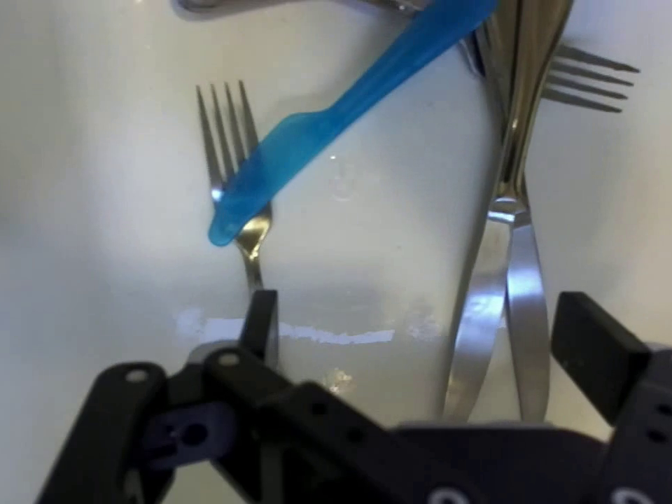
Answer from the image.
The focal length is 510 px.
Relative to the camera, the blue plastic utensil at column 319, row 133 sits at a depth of 0.241 m.
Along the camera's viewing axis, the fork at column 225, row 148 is 0.239 m out.
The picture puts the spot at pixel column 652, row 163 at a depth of 0.277 m.
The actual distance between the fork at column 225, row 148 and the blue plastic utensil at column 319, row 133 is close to 0.045 m.
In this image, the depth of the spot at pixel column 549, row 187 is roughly 0.273 m.
